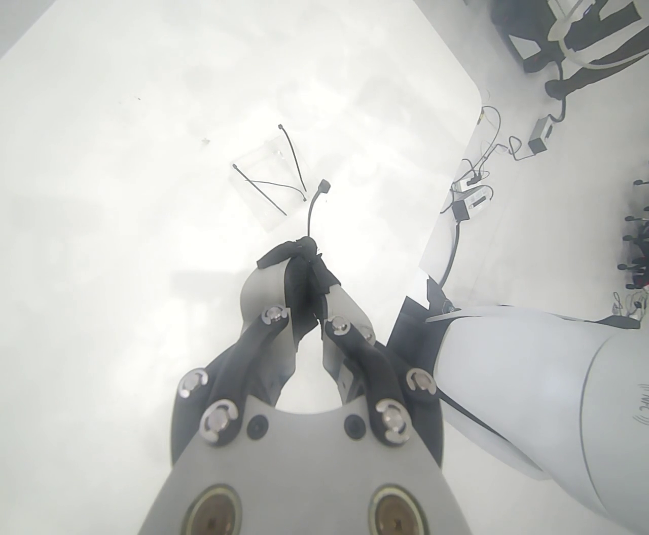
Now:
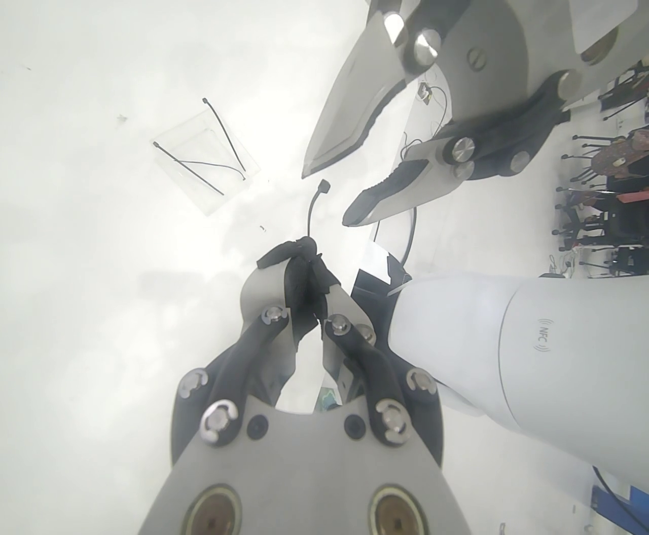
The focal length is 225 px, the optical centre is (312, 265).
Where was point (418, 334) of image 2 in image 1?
[473, 375]
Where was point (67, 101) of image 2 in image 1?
[165, 126]
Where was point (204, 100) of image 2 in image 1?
[279, 126]
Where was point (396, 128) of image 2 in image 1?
[456, 152]
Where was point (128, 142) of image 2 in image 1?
[209, 162]
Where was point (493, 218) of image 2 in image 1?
[546, 246]
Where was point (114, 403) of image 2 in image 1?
[169, 403]
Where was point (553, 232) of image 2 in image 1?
[620, 266]
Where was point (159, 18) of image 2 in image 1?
[247, 53]
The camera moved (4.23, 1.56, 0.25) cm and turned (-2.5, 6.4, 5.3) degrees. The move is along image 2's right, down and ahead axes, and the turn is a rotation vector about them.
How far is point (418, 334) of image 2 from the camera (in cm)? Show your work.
In image 1: (473, 375)
Lens distortion: small
Corrected for the turn = (473, 375) rotated by (2.5, -6.4, -5.3) degrees = (443, 343)
Parallax in x = 443 - 418 = 25 px
Pixels from centre = 443 - 312 = 131 px
Depth = (focal length · move right - pixels from centre · move ahead) / parallax = (225 · 4.23 - 131 · 0.25) / 25 = (951.75 - 32.75) / 25 = 919 / 25 = 36.8 cm
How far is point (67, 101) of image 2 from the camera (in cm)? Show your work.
In image 1: (165, 126)
Lens distortion: small
Corrected for the turn = (165, 126) rotated by (2.5, -6.4, -5.3) degrees = (106, 116)
Parallax in x = 106 - 67 = 39 px
Pixels from centre = 106 - 312 = -206 px
Depth = (focal length · move right - pixels from centre · move ahead) / parallax = (225 · 4.23 - (-206) · 0.25) / 39 = (951.75 - (-51.5)) / 39 = 1003.25 / 39 = 25.7 cm
